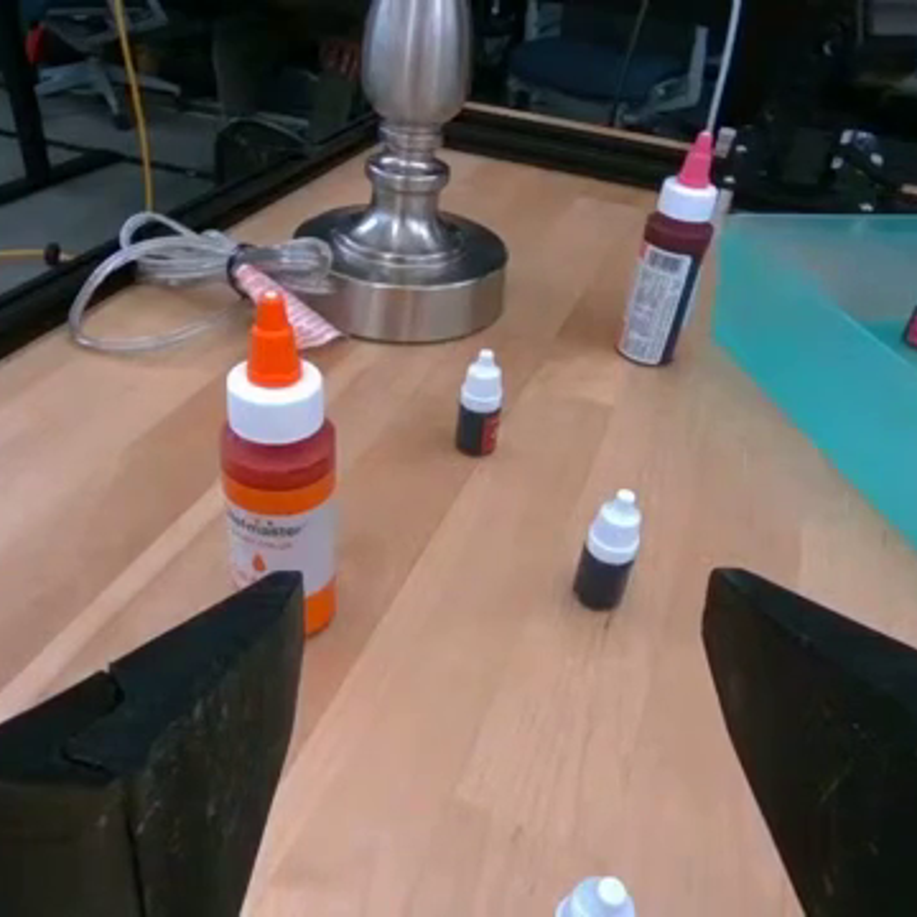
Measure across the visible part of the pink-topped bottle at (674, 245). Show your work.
True size ≈ 11.9 cm
Edges: (643, 361), (705, 133)
Size in the image = √((705 − 643)² + (361 − 133)²) = 236 px
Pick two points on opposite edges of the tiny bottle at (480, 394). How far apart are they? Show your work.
True size ≈ 4.9 cm
Edges: (474, 455), (486, 349)
Size in the image = √((486 − 474)² + (455 − 349)²) = 107 px
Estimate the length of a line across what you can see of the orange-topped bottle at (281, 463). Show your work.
True size ≈ 3.3 cm
Edges: (222, 463), (334, 463)
Size in the image = 334 − 222 = 112 px
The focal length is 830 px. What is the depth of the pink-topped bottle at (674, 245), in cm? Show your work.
Depth = focal length × true size / size in the image = 830 × 11.9 / 236 = 41.9 cm
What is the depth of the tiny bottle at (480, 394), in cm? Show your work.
Depth = focal length × true size / size in the image = 830 × 4.9 / 107 = 38.0 cm
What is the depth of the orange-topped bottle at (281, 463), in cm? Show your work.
Depth = focal length × true size / size in the image = 830 × 3.3 / 112 = 24.5 cm
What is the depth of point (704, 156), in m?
0.40
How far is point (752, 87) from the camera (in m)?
0.89
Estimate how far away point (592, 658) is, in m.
0.29
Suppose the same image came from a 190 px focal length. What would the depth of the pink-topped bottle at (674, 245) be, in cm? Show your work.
Depth = focal length × true size / size in the image = 190 × 11.9 / 236 = 9.6 cm
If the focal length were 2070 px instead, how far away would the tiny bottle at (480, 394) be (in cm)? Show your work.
Depth = focal length × true size / size in the image = 2070 × 4.9 / 107 = 94.8 cm
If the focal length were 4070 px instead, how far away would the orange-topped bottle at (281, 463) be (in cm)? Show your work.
Depth = focal length × true size / size in the image = 4070 × 3.3 / 112 = 119.9 cm
